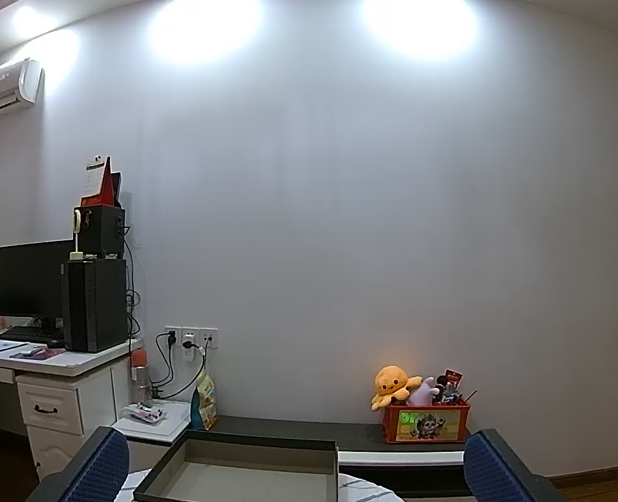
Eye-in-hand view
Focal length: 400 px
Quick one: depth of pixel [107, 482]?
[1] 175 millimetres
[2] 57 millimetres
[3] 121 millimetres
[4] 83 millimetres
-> 4
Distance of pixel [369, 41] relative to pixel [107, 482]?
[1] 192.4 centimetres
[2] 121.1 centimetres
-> 1
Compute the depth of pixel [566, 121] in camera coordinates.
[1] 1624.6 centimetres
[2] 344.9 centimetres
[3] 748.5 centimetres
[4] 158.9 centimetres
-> 4
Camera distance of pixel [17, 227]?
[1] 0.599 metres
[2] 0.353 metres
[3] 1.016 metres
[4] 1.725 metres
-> 4
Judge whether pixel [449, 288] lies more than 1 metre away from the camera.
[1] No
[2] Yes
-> 2
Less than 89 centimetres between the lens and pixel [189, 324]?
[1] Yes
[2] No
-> 2
